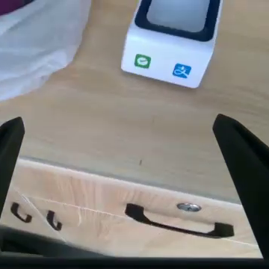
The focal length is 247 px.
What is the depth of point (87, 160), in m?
0.253
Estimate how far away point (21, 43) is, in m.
0.250
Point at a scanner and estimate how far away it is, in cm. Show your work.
Location: (170, 41)
Endpoints: (129, 26), (215, 46)
Size in pixels = sqrt((215 - 129)^2 + (46 - 26)^2) = 88 px
Actual size ≈ 9.4 cm
Distance = focal length * actual size / size in pixels = 247 * 9.4 / 88 = 26.4 cm
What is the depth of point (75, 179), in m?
0.287
